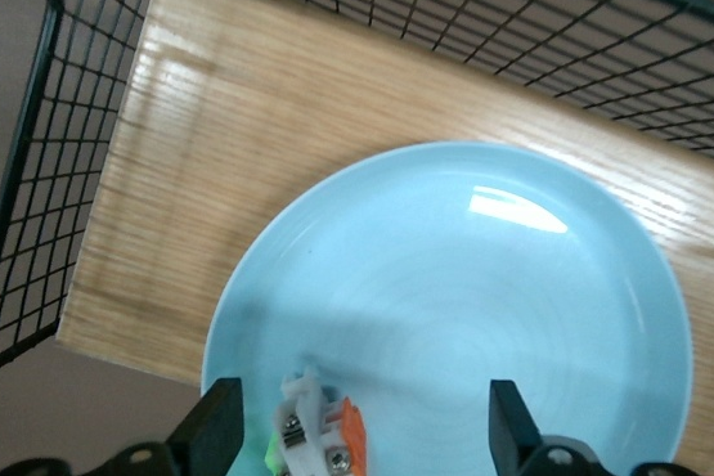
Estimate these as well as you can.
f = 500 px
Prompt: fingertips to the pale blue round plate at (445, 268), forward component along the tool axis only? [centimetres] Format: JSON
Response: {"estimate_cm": 3.3}

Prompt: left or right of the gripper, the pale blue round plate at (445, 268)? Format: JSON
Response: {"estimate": "right"}

